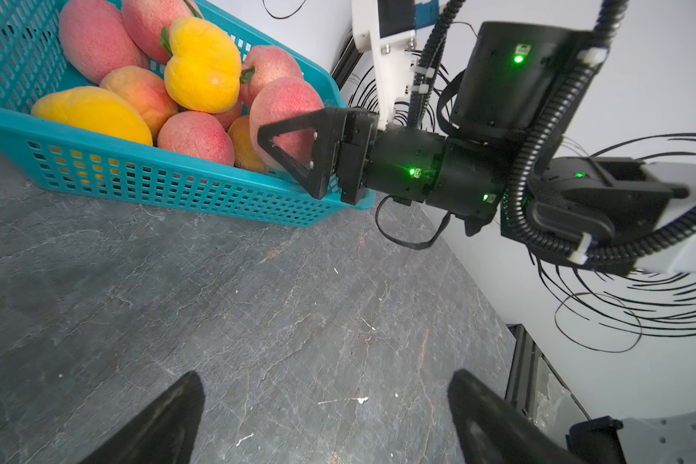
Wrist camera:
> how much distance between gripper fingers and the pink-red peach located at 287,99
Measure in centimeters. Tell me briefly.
About 21.6 cm straight-line.
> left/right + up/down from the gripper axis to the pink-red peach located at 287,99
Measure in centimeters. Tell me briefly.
Shift 3.4 cm left and 8.5 cm up.
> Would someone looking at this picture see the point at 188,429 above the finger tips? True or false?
False.
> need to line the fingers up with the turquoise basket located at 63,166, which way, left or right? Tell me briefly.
Easy: left.
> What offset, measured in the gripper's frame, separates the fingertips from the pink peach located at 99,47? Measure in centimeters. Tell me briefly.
Travel 22.5 cm left, 12.8 cm up and 24.7 cm forward.
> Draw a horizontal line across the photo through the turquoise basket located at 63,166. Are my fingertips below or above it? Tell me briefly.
The fingertips appear below the turquoise basket located at 63,166 in the photo.
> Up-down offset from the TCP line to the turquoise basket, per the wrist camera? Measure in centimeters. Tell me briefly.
Nudge it 4.2 cm up.
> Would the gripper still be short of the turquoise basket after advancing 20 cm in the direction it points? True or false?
false
